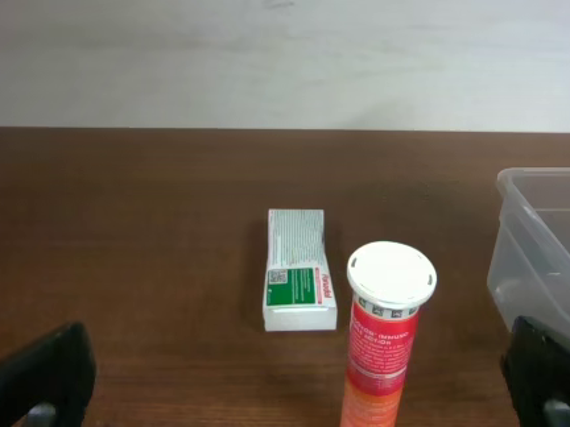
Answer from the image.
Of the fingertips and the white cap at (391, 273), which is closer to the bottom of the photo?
The fingertips
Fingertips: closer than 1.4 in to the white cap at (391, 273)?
No
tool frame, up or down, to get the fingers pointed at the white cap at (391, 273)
Down
